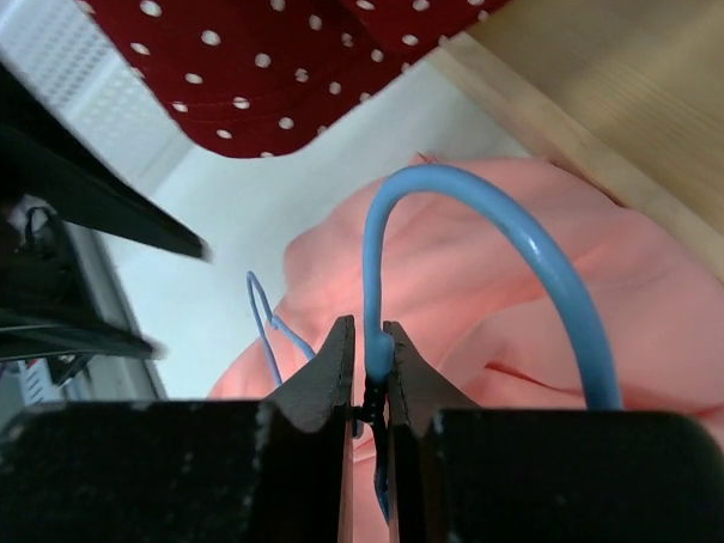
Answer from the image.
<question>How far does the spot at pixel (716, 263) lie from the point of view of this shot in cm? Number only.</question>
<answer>21.4</answer>
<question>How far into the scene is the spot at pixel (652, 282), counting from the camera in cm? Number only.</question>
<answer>21.7</answer>
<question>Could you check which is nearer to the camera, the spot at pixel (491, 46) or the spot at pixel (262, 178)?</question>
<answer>spot at pixel (491, 46)</answer>
